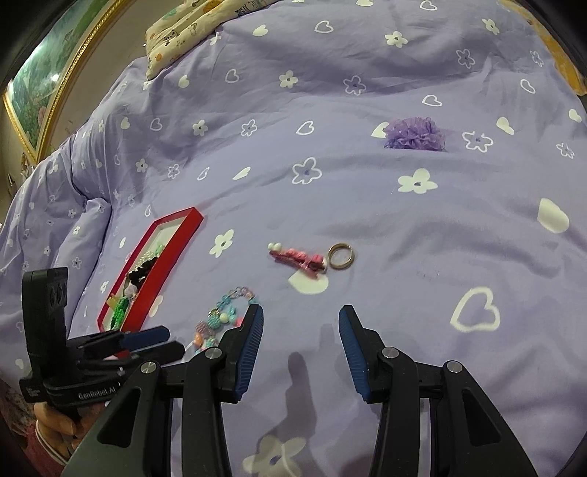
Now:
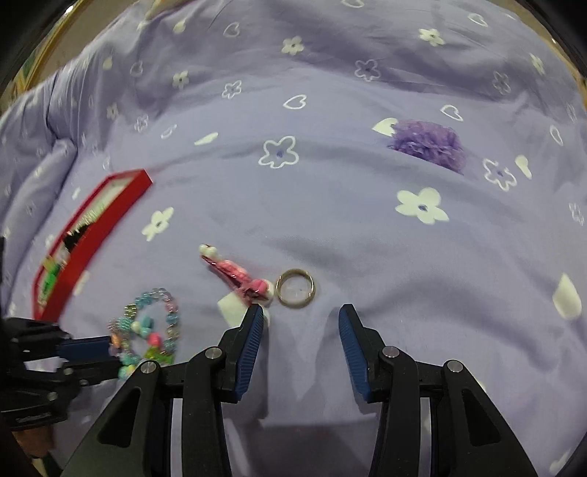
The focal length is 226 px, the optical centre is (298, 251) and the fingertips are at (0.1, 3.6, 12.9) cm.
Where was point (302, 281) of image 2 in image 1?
[344, 251]
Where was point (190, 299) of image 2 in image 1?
[265, 284]
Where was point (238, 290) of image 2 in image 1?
[303, 265]
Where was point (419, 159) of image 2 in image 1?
[408, 149]
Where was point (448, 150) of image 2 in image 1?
[427, 136]
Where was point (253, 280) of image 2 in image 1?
[311, 256]
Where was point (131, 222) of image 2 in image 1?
[194, 249]
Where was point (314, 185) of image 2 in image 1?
[338, 188]
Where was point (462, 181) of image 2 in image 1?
[444, 156]
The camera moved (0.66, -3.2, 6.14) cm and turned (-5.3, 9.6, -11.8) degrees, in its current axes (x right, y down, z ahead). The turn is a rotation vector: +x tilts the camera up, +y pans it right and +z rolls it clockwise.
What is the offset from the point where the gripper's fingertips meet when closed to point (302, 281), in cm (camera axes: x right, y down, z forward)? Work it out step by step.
In image 1: (344, 251)
Lens distortion: small
With the camera's turn undone = (344, 251) rotated by (5.3, -9.6, 11.8) degrees = (307, 236)
Parallax in y = 236 − 281 = -45 px
Pixels from centre = 236 − 251 = -15 px
Depth = (focal length × move down − pixels from centre × move ahead) / parallax = (226 × (-3.2) − (-15) × 6.14) / (-45) = (-723.2 − (-92.1)) / (-45) = -631.1 / (-45) = 14.0 cm
Right of the camera = (x − centre x) × depth / focal length = (302 − 298) × 14.0 / 226 = 0.2 cm
Down from the camera = (y − centre y) × depth / focal length = (281 − 251) × 14.0 / 226 = 1.9 cm
From the fingertips = (right, down, depth) − fingertips = (0.2, 1.9, 14.0) − (0.1, 3.6, 12.9) = (0.1, -1.7, 1.1) cm
If I closed now, would that point be between the fingertips? maybe
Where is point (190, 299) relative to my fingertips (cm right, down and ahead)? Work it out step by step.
In image 1: (265, 284)
Lens distortion: too large to triangulate
Depth ≈ 14.2 cm
Right of the camera ≈ -7.5 cm
Down from the camera ≈ 3.3 cm
From the fingertips = (right, down, depth) − fingertips = (-7.5, 3.3, 14.2) − (0.1, 3.6, 12.9) = (-7.6, -0.3, 1.3) cm
If I closed now, would that point be between the fingertips? no
